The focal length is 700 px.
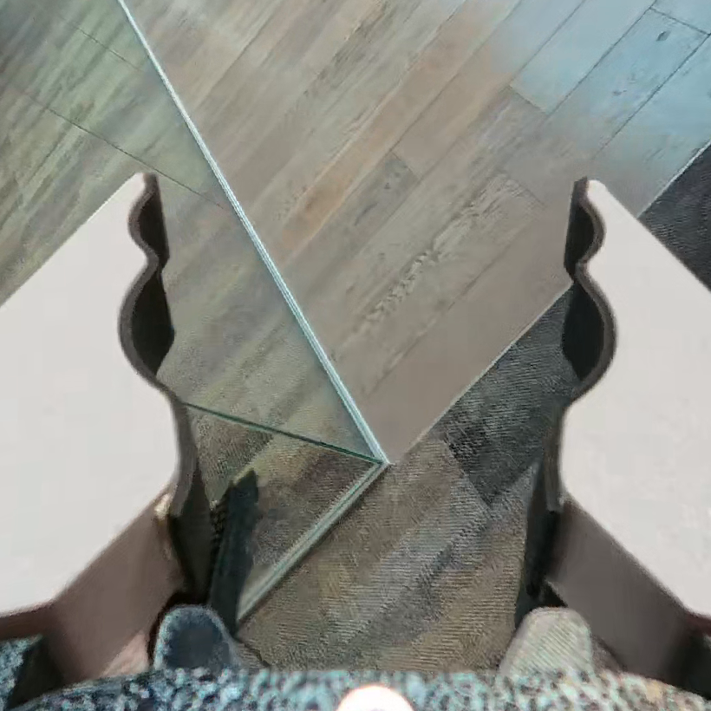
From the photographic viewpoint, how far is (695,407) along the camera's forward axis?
8.2cm

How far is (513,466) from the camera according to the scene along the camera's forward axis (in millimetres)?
1344

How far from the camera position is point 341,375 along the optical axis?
1685 millimetres

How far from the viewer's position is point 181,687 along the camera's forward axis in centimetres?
5.7

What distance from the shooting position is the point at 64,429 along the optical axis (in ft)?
0.265

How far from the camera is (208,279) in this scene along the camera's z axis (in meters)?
2.154

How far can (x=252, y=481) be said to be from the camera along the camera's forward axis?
177.0 cm

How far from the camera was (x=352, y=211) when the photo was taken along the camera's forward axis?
1.822m
